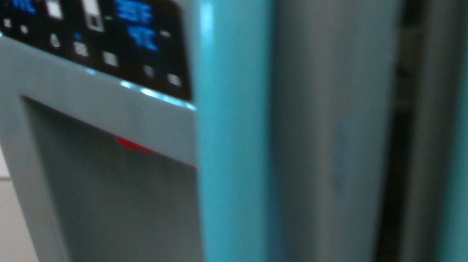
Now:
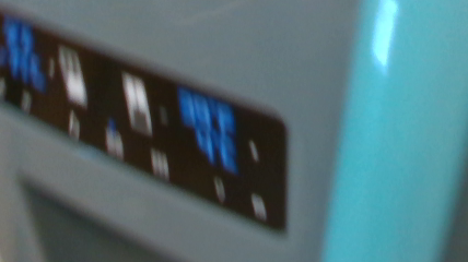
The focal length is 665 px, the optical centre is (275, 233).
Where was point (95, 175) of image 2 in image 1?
[73, 76]
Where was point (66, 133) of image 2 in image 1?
[49, 50]
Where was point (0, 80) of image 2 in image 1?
[7, 17]
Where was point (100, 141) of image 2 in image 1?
[74, 46]
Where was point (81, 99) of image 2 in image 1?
[58, 14]
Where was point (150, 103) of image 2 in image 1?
[99, 6]
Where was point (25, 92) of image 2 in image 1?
[24, 22]
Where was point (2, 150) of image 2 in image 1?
[8, 77]
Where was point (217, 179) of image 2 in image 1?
[149, 52]
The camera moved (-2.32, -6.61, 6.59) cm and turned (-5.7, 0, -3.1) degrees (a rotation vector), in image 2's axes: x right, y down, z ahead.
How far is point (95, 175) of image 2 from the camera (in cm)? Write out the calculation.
In image 1: (73, 76)
Lens distortion: small
With the camera's turn undone = (73, 76) rotated by (5.7, 0, 3.1) degrees = (78, -7)
Parallax in y = -7 - 175 = -182 px
Pixels from centre = -7 - 233 = -240 px
Depth = (focal length × move down - pixels from centre × move ahead) / parallax = (665 × (-6.61) - (-240) × 6.59) / (-182) = (-4395.65 - (-1581.6)) / (-182) = -2814.05 / (-182) = 15.5 cm
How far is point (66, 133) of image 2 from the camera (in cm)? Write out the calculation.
In image 1: (49, 50)
Lens distortion: small
With the camera's turn undone = (49, 50) rotated by (5.7, 0, 3.1) degrees = (54, -36)
Parallax in y = -36 - 133 = -169 px
Pixels from centre = -36 - 233 = -269 px
Depth = (focal length × move down - pixels from centre × move ahead) / parallax = (665 × (-6.61) - (-269) × 6.59) / (-169) = (-4395.65 - (-1772.71)) / (-169) = -2622.94 / (-169) = 15.5 cm
